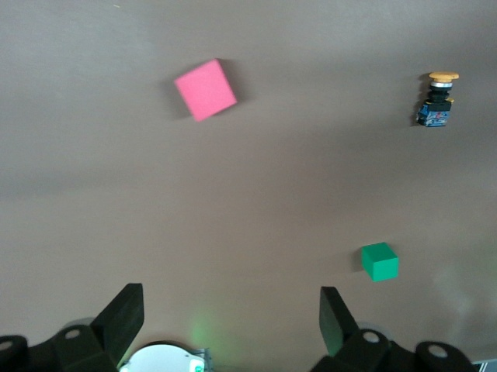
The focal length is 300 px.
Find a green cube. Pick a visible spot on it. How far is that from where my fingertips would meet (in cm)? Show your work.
Where the fingertips would meet: pixel (232, 302), depth ≈ 16.4 cm
Green cube: pixel (380, 261), depth ≈ 56.2 cm
Ahead = object depth - fingertip depth = 56.2 - 16.4 = 39.8 cm
Right of the fingertips ≈ 25.4 cm
Down from the fingertips ≈ 7.4 cm
Total distance = √(ahead² + right² + down²) = √(39.8² + 25.4² + 7.4²) = 47.8 cm
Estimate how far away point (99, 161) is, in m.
0.474
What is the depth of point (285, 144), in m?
0.495
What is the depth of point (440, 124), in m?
0.476
